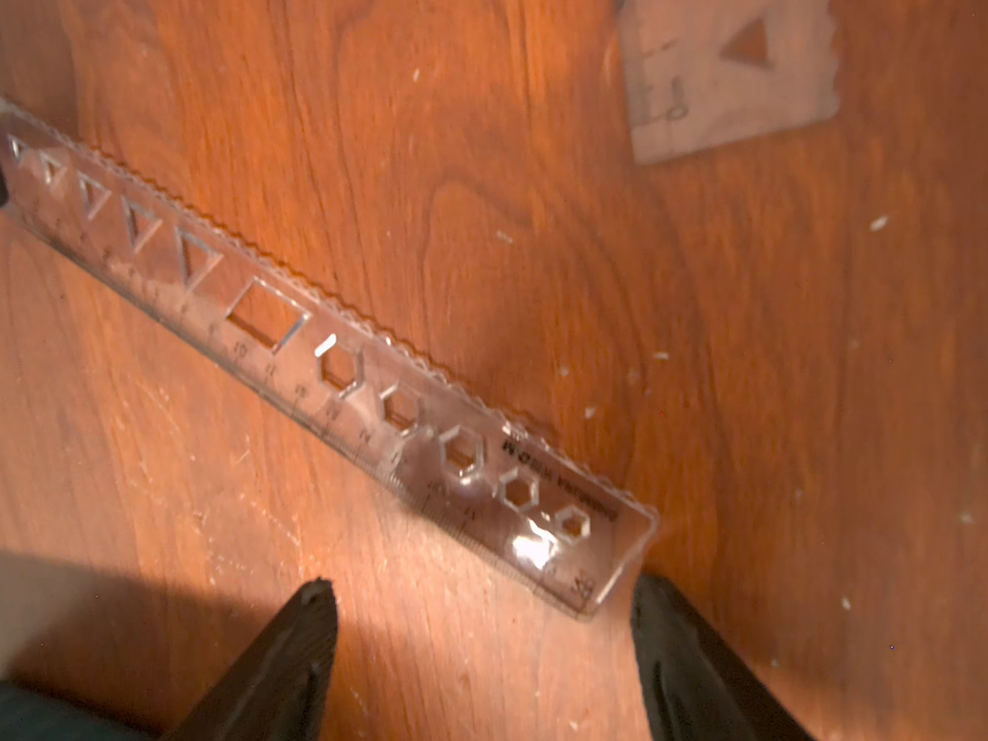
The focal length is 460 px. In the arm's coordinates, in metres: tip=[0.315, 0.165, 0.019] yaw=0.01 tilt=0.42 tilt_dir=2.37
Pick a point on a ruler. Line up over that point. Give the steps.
Ruler: pixel (525, 505)
Where the gripper would land: (509, 576)
Gap right in the picture: about 0.003 m
Gap up in the picture: about 0.016 m
Picture right, in the arm's axes = (cos(yaw), sin(yaw)) = (cos(0.01), sin(0.01)) = (1.000, 0.010)
Picture up, in the arm's axes = (-sin(yaw), cos(yaw)) = (-0.010, 1.000)
Move = gap right * picture right + gap up * picture up = 0.003 * (1.000, 0.010) + 0.016 * (-0.010, 1.000) = (0.003, 0.016) m
Goal = tip + move = (0.315, 0.165) + (0.003, 0.016) = (0.318, 0.181) m
Distance to move = sqrt(0.003^2 + 0.016^2) = 0.016 m
Lined up already (within 0.02 m)? 0.016 < 0.02, so yes
